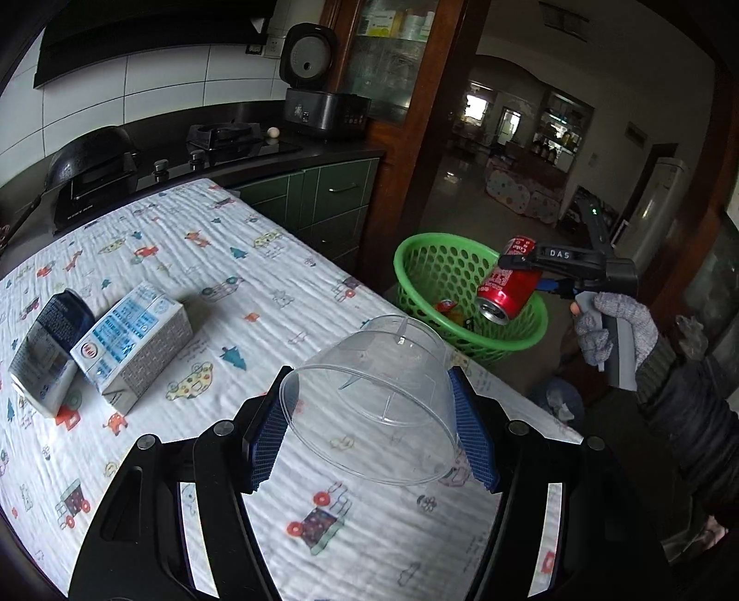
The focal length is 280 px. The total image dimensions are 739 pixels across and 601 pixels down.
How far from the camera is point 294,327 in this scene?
26.8cm

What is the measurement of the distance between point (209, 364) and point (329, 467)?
0.133 m

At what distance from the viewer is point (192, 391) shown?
0.191 m

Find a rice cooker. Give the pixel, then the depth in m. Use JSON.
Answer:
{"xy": [324, 102], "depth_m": 0.808}

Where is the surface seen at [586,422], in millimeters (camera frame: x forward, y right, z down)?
(887, 931, 535)

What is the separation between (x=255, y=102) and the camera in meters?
0.930

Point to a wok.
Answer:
[93, 153]

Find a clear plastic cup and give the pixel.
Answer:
[370, 398]

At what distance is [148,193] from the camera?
1.389 feet

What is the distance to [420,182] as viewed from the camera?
3.818ft

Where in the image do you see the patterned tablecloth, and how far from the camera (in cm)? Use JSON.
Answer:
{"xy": [185, 259], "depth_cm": 30.1}

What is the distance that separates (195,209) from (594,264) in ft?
1.825

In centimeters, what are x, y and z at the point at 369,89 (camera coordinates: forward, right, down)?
(99.9, -0.9, -90.8)

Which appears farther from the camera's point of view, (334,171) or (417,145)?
(417,145)

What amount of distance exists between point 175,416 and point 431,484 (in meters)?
0.205

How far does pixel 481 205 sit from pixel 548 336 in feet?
7.045

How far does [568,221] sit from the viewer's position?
335.7 centimetres

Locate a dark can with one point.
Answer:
(46, 352)

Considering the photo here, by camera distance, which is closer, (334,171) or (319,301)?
(319,301)

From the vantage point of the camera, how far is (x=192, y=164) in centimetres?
57.5

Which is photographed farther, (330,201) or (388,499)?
(330,201)

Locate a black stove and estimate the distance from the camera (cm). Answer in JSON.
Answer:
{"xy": [222, 139], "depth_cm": 68.7}

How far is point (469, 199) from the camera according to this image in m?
3.295
